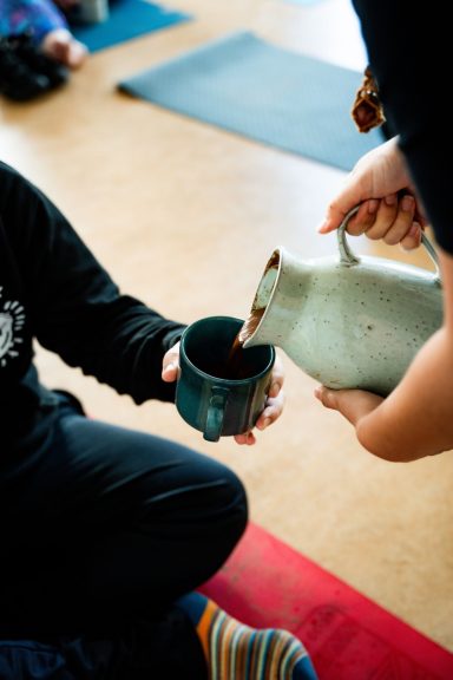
The distance from the camera to the blue yoga mat at pixel column 264, row 96 is 3.0m.
Relative to the camera, the teal ceramic mug sits at a depth of 1.2m.
Straight-line distance, the blue yoga mat at pixel column 264, row 96 to the teal ceramic mug at pixel column 221, row 379: 2.0m.
As for point column 96, row 409 and the ceramic pitcher at pixel column 347, row 314, the farther away is point column 96, row 409.
From the viewpoint of this photo, point column 130, row 367 is 1.4m away.
Along the camera's viewing axis, point column 214, row 159 is 2.7m out.
